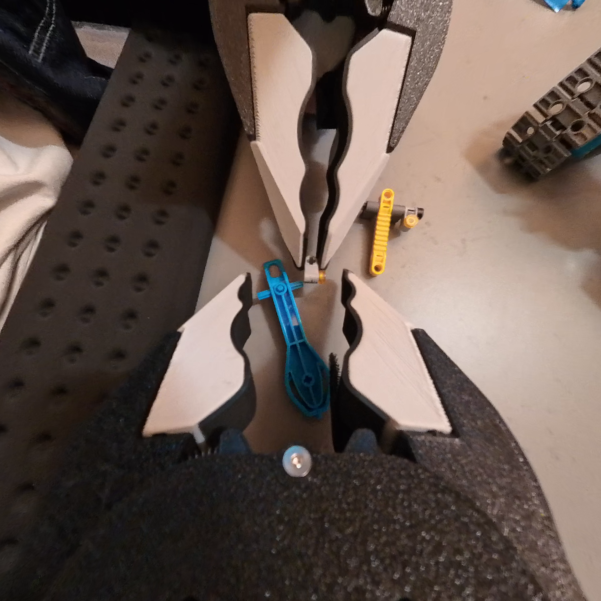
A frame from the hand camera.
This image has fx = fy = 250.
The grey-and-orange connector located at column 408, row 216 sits 157 millimetres from the camera.
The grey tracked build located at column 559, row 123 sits 151 millimetres from the camera.
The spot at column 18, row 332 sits 137 millimetres from the camera.
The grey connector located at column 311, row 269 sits 141 millimetres from the camera.
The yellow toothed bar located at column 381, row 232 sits 162 millimetres from the camera.
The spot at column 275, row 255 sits 169 millimetres from the camera.
